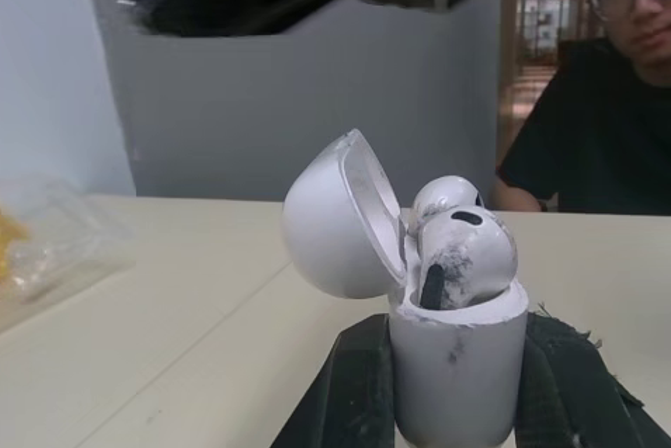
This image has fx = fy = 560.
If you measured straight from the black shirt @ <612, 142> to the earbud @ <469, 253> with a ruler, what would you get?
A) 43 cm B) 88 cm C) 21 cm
B)
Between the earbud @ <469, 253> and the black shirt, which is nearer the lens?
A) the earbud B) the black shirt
A)
